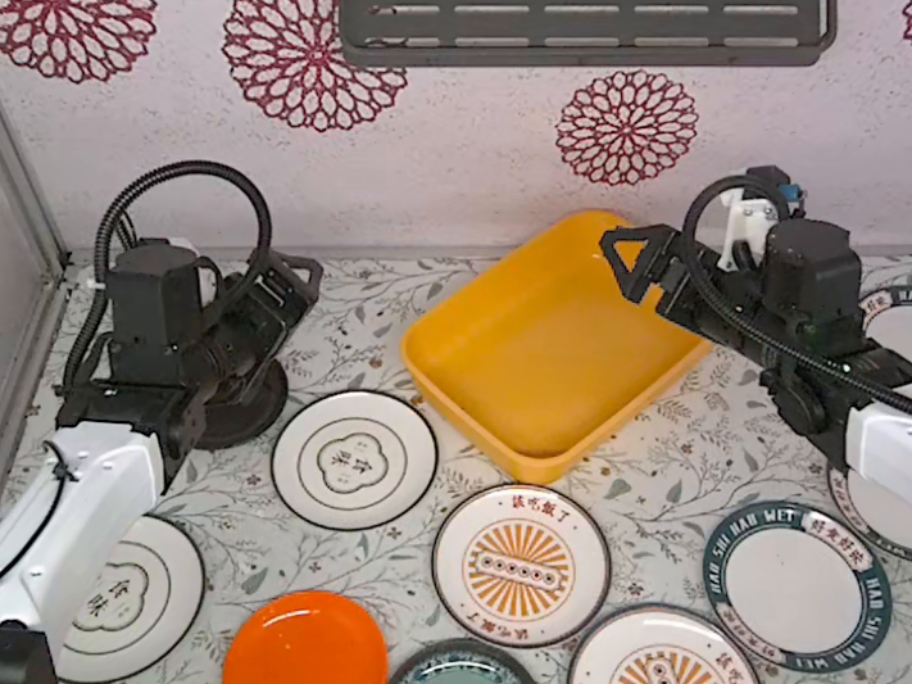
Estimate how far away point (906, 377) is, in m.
0.64
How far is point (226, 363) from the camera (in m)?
0.74
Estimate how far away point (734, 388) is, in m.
1.12
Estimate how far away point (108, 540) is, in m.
0.56
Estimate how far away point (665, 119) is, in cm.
114.7
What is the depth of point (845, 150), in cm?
117.8
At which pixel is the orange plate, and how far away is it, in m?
(308, 671), 0.875 m
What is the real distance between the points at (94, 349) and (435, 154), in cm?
60.6
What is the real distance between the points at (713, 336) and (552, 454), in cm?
25.3
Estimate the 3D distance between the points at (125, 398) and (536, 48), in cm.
55.5
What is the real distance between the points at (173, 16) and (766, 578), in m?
0.85
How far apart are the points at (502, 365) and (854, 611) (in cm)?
44.9
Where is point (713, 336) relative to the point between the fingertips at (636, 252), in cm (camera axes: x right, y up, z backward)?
4.6, -7.7, 9.0
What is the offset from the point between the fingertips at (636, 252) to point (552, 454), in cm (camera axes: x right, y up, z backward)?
-6.7, -19.5, -10.3
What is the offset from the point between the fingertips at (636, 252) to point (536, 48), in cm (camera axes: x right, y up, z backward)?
-8.3, 21.5, -9.9
